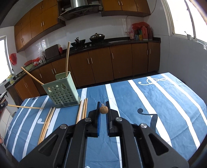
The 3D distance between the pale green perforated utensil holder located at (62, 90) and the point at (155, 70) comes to one hundred ninety-two centimetres.
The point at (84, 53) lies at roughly one hundred twenty-eight centimetres from the camera.
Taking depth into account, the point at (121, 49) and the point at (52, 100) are one hundred thirty-two centimetres apart.
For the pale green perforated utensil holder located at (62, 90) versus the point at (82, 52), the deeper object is the point at (82, 52).
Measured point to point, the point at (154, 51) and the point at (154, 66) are thirty-six centimetres apart.
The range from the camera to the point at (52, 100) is thirty-one centimetres.
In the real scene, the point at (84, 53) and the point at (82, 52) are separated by five centimetres, point to point.
